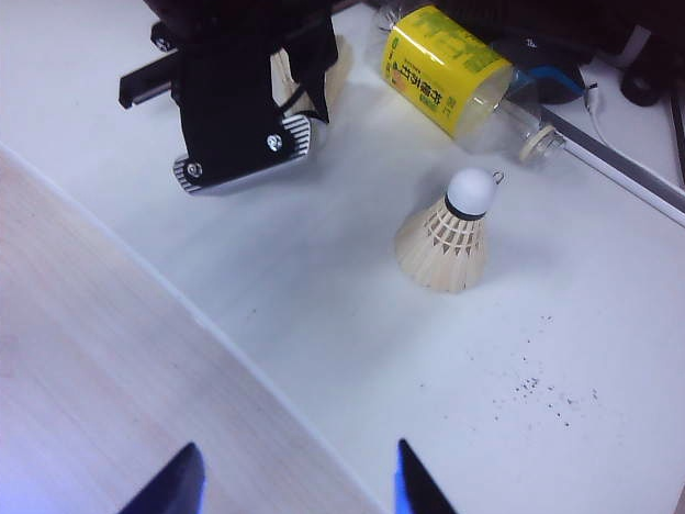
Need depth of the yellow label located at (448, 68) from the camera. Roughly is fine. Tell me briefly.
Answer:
The camera is 36 centimetres from the yellow label located at (448, 68).
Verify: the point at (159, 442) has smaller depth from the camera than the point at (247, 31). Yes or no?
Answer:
No.
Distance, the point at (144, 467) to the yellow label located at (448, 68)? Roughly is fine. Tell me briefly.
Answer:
Estimated: 34 centimetres.
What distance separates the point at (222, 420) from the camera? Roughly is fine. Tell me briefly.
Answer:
I'd say 33 centimetres.
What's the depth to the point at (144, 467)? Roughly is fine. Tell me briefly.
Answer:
Roughly 31 centimetres from the viewpoint.
